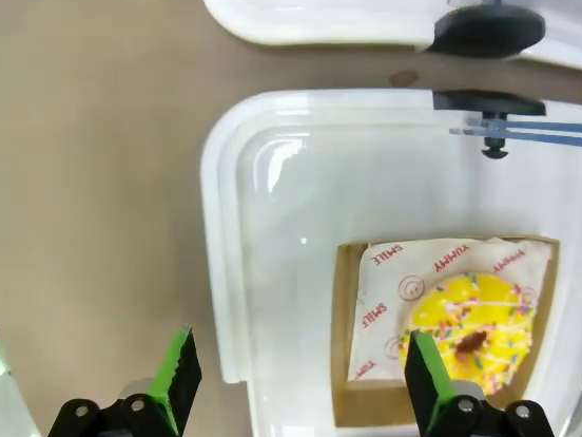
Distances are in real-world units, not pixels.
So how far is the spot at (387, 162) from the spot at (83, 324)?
25.2 centimeters

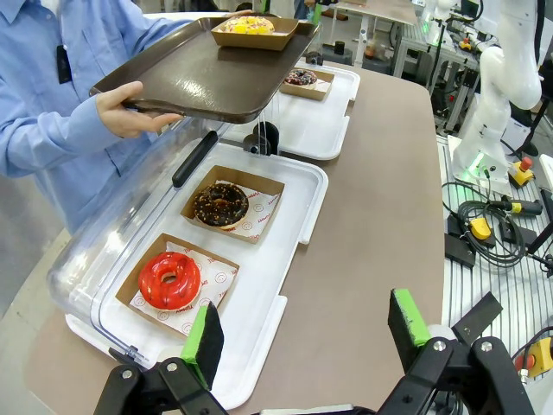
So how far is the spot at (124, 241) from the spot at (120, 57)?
47.5 centimeters

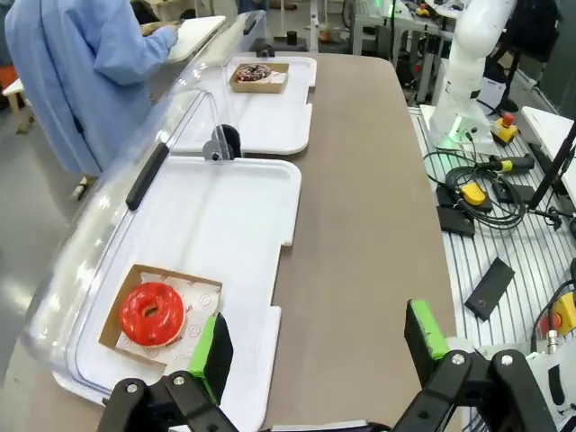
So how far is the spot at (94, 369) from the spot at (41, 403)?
12.4 centimeters

